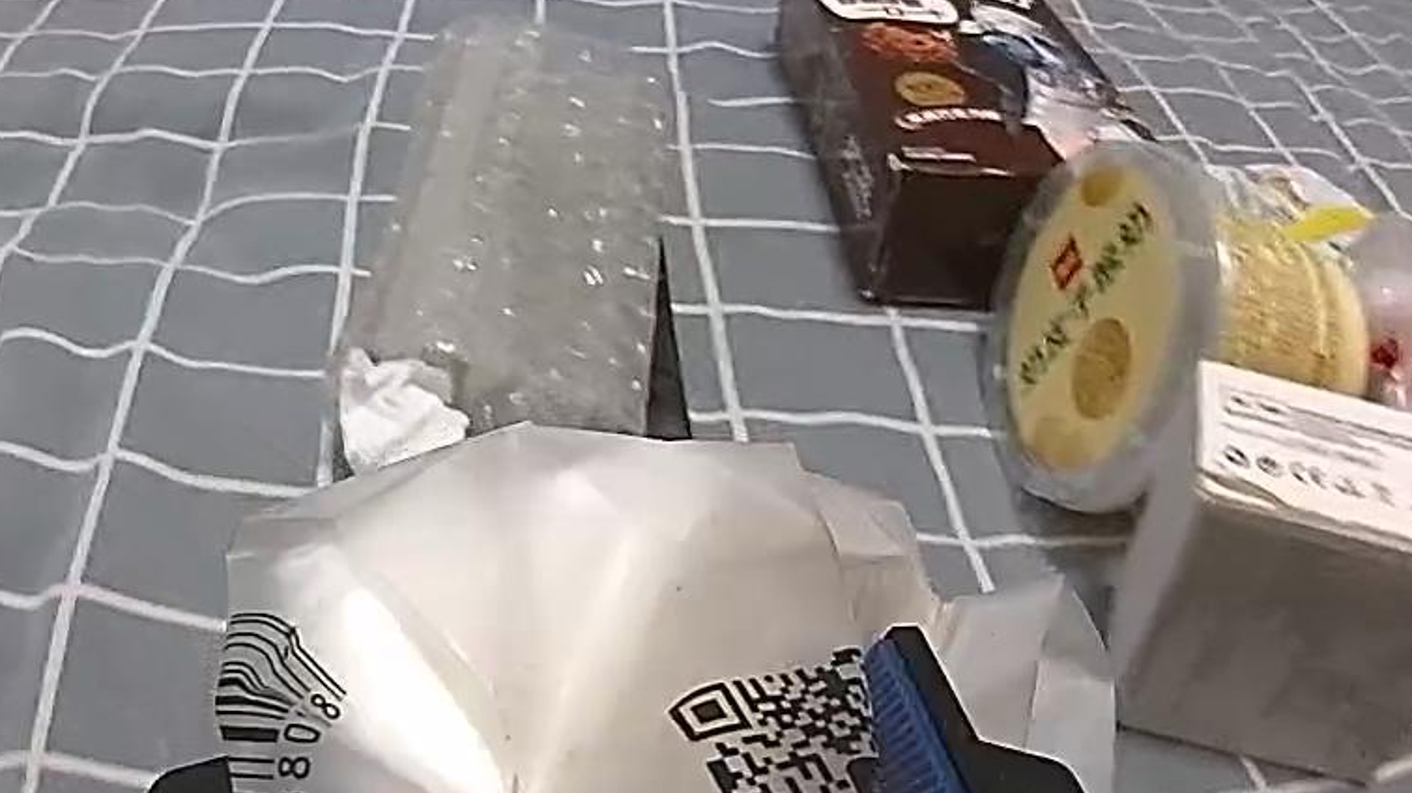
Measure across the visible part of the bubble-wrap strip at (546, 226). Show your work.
Real span ≈ 6.7 cm
Opposite edges: (391, 226), (661, 226)
Apparent span = 661 - 391 = 270 px
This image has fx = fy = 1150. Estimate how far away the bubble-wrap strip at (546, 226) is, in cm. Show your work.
Distance from the camera = focal length × real span / apparent span = 1150 × 6.7 / 270 = 28.5 cm
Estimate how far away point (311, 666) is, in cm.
9.2
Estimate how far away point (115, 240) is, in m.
0.302
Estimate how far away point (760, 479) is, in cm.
11.2
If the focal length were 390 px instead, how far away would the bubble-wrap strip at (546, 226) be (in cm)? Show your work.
Distance from the camera = focal length × real span / apparent span = 390 × 6.7 / 270 = 9.7 cm
